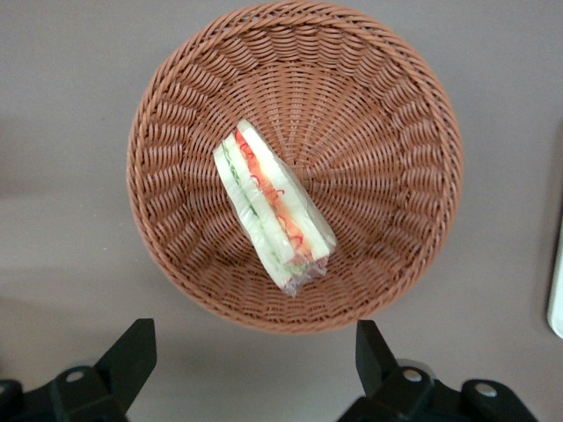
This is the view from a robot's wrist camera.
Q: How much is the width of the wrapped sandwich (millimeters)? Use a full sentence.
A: Edge to edge, the wrapped sandwich spans 55 mm.
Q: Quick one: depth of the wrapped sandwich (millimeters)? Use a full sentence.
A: Measured from the camera, the wrapped sandwich is 247 mm away.
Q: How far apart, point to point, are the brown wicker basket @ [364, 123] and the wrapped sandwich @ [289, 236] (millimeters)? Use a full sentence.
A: The 3D distance between the brown wicker basket @ [364, 123] and the wrapped sandwich @ [289, 236] comes to 146 mm.
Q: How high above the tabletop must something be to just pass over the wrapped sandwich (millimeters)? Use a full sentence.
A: The top of the wrapped sandwich is 125 mm above the tabletop.
